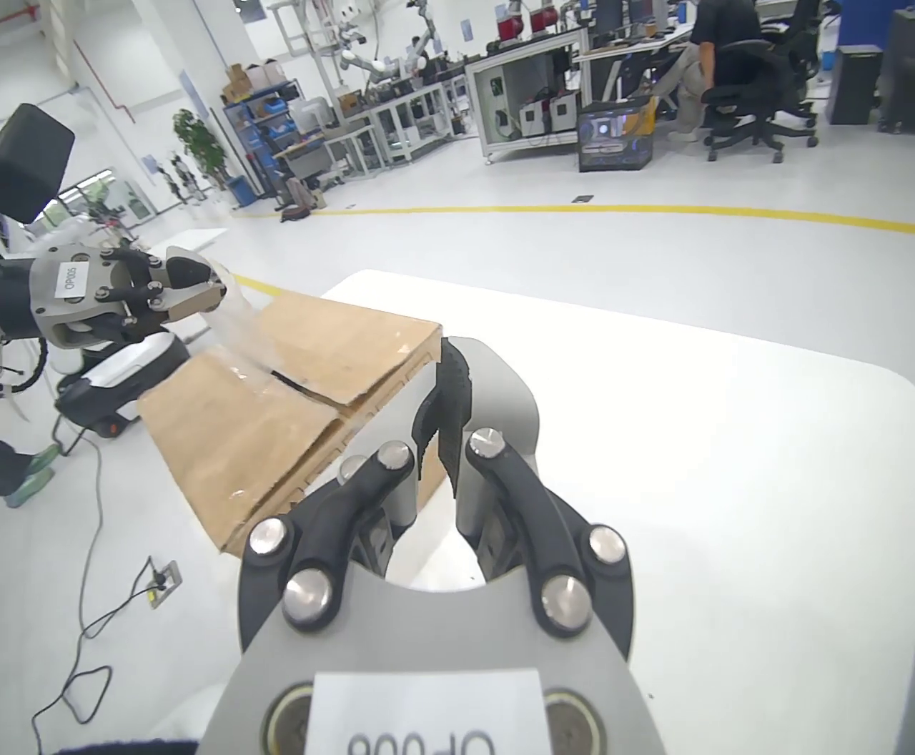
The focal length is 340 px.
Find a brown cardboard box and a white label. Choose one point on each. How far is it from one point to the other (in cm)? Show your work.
Brown cardboard box: pixel (243, 447), depth ≈ 27.7 cm
White label: pixel (475, 711), depth ≈ 4.7 cm
Difference across the image ≈ 16.9 cm
Depth difference = 27.7 - 4.7 = 23.0 cm
Total distance = √(difference across the image² + depth difference²) = √(16.9² + 23.0²) = 28.5 cm
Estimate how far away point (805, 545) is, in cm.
24.0
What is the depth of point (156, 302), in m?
0.251
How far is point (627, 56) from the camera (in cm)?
223.6
